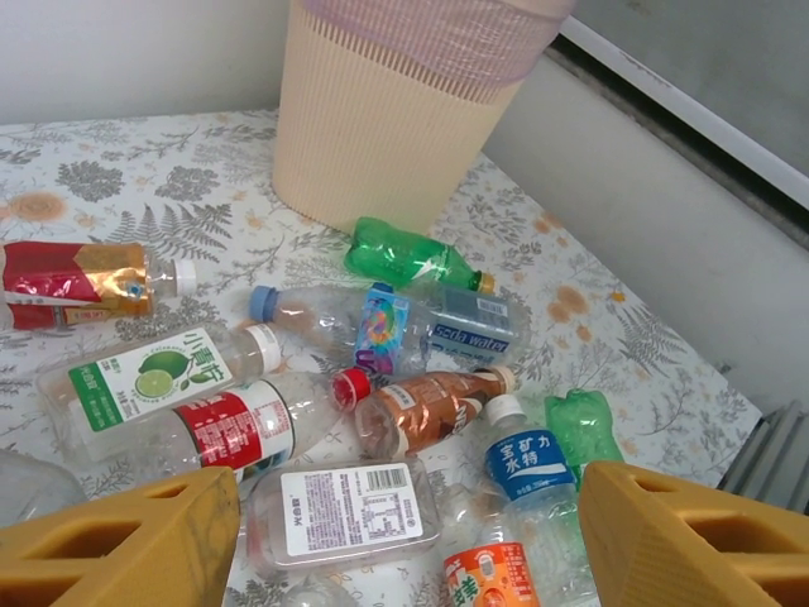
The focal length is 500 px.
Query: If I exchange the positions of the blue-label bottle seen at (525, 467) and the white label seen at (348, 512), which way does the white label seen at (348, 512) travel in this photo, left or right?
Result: right
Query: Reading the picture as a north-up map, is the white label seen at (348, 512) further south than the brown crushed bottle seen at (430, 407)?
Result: yes
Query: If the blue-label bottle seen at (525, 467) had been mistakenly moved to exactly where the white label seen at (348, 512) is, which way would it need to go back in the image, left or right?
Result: right
